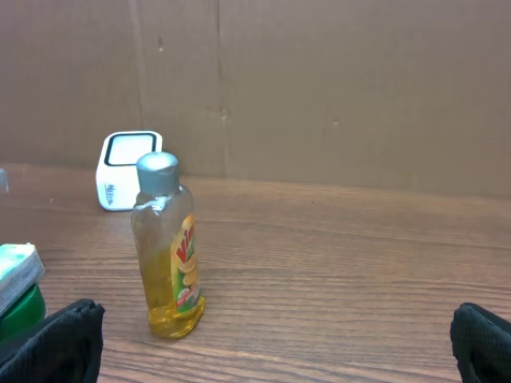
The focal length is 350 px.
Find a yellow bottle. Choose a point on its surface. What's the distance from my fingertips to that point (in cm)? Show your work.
Where the fingertips would meet: pixel (284, 319), depth: about 9.5 cm
Yellow bottle: pixel (169, 252), depth: about 28.3 cm
Ahead = object depth - fingertip depth = 28.3 - 9.5 = 18.8 cm
Right of the fingertips: about -9.5 cm
Down from the fingertips: about 1.5 cm
Distance = sqrt(ahead^2 + right^2 + down^2) = sqrt(18.8^2 + (-9.5)^2 + 1.5^2) = 21.1 cm
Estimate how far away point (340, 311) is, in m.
0.351
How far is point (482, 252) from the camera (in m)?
0.455
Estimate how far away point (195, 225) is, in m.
0.491
